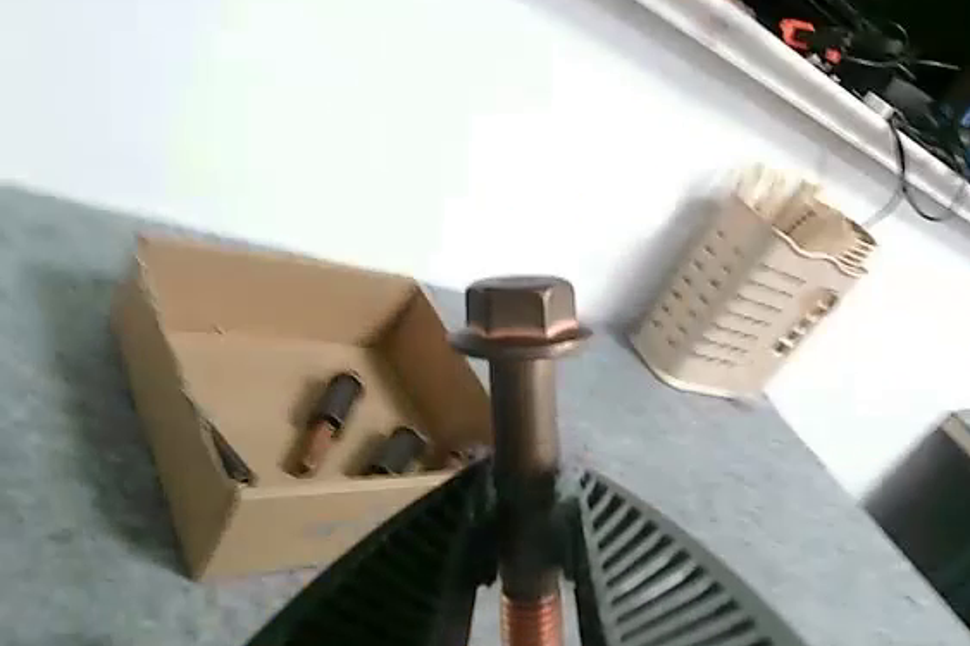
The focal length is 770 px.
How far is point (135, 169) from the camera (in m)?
0.43
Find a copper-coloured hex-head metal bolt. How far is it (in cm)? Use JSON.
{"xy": [522, 319], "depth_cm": 10.8}
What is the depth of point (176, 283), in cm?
37.0
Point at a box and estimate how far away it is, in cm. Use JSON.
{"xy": [235, 336], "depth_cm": 41.0}
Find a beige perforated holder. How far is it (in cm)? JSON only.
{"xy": [755, 285], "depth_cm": 66.5}
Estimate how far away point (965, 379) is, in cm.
120.7
